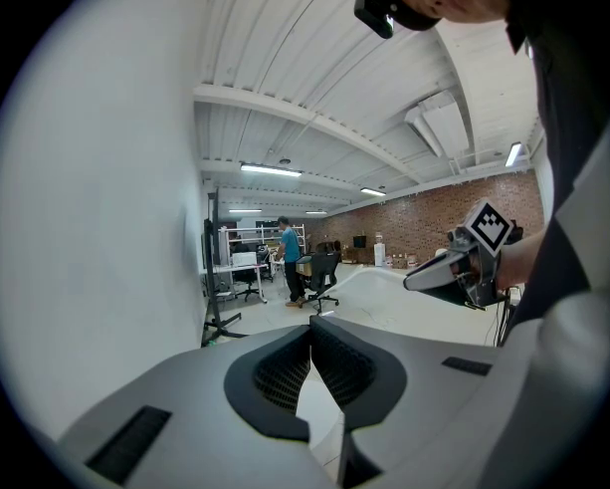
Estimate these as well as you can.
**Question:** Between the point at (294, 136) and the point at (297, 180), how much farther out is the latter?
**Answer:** About 5.4 feet

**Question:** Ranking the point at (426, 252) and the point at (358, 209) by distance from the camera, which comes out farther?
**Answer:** The point at (358, 209)

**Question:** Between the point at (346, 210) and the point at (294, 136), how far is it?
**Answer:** About 14.3 feet

